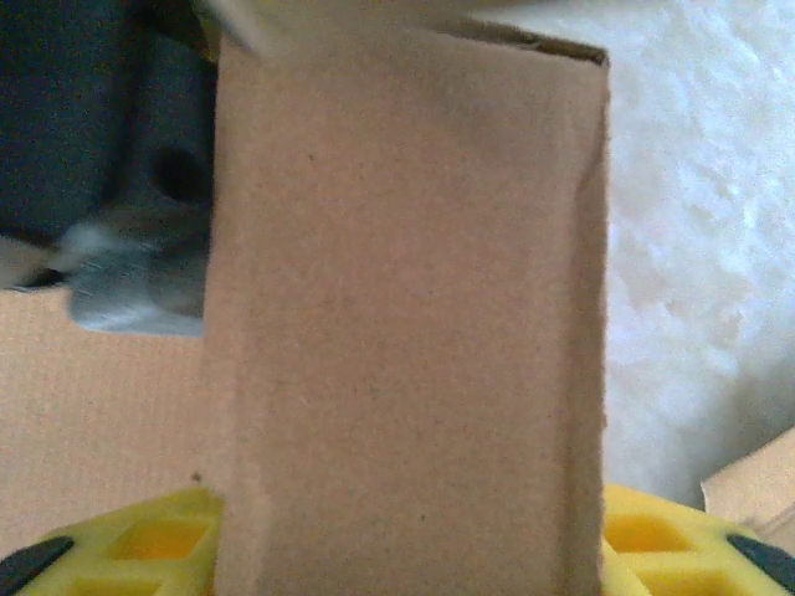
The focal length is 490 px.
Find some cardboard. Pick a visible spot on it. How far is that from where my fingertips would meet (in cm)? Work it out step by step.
Where the fingertips would meet: at (401, 487), depth ≈ 9.3 cm
Cardboard: at (404, 317), depth ≈ 5.2 cm
Ahead = object depth − fingertip depth = 5.2 − 9.3 = -4.1 cm
Right of the fingertips ≈ 0.0 cm
Down from the fingertips ≈ -3.4 cm
Distance = √(ahead² + right² + down²) = √((-4.1)² + 0.0² + (-3.4)²) = 5.3 cm
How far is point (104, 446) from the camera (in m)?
0.18
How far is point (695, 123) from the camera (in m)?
0.25
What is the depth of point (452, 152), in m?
0.06
